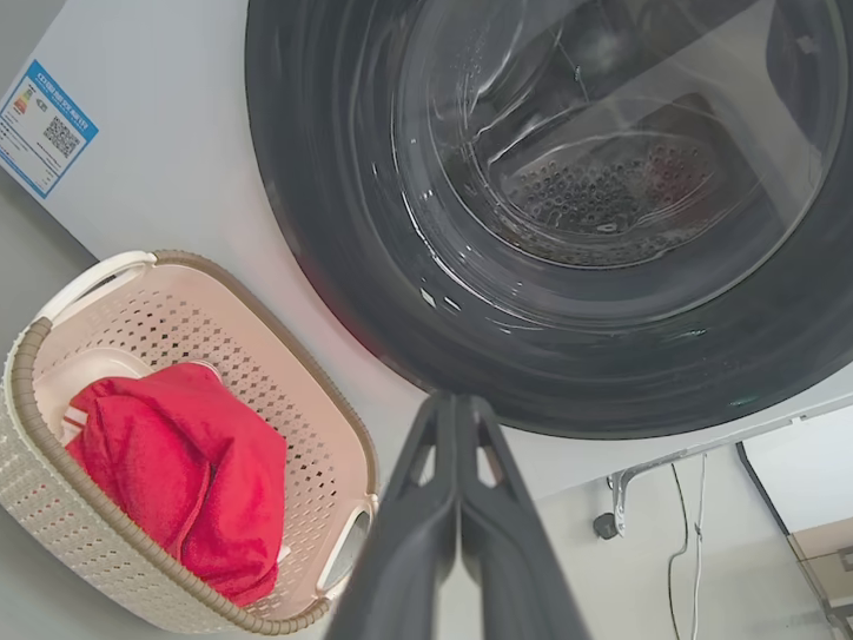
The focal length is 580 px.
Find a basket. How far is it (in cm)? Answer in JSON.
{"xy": [156, 311], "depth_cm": 46.0}
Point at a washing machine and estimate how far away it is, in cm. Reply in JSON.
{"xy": [659, 166], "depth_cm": 39.6}
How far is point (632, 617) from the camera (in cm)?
115.5
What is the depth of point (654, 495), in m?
1.614
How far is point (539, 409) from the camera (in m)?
0.432
